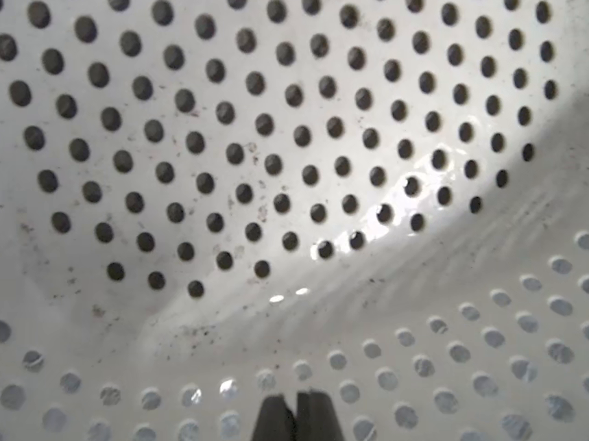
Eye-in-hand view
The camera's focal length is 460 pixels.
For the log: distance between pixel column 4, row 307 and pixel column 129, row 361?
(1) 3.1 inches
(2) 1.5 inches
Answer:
(2) 1.5 inches
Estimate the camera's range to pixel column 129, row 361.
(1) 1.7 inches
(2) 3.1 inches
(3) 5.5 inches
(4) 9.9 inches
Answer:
(3) 5.5 inches
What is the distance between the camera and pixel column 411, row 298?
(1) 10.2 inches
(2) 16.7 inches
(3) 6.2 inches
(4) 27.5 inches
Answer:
(3) 6.2 inches
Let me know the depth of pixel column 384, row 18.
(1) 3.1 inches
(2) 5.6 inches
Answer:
(2) 5.6 inches
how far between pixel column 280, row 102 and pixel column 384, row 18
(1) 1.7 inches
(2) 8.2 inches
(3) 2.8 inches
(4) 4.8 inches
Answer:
(1) 1.7 inches
